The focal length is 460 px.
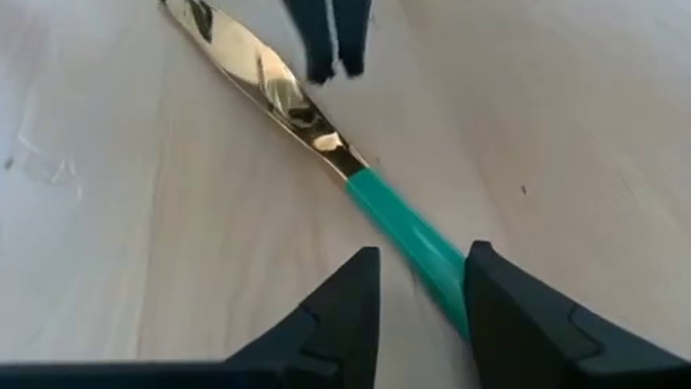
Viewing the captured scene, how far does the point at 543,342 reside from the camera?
2.57 inches

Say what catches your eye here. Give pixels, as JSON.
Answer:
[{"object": "gold blade", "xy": [261, 73]}, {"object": "green handle", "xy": [406, 228]}]

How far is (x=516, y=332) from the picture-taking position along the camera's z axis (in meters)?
0.07

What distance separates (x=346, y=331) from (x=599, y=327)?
37 millimetres

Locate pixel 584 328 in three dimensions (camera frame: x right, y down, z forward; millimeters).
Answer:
(35, 20, 64)

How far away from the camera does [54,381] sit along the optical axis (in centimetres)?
3.6

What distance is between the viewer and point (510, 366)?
77mm

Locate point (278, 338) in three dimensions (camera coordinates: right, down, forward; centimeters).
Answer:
(-0.9, 2.0, 6.3)

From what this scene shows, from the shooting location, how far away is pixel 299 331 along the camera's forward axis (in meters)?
0.07

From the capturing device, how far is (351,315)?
7.1cm

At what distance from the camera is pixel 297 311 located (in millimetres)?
72

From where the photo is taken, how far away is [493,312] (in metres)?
0.08
